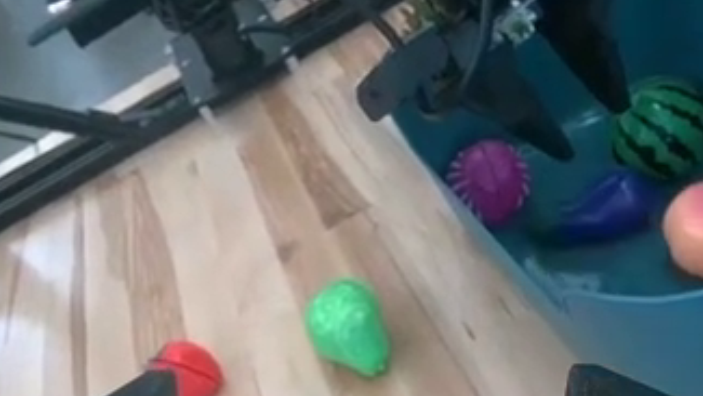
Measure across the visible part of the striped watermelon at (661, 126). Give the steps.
Actual span ≈ 6.0 cm
Endpoints: (656, 176), (667, 79)
Span in the image = √((667 − 656)² + (176 − 79)²) = 98 px
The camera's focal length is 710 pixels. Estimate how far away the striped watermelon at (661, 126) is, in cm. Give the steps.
Distance from the camera = focal length × actual span / span in the image = 710 × 6.0 / 98 = 43.5 cm
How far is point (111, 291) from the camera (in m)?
0.614
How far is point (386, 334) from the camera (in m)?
0.431
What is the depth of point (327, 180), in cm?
58.8
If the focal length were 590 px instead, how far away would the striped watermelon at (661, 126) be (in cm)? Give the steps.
Distance from the camera = focal length × actual span / span in the image = 590 × 6.0 / 98 = 36.1 cm
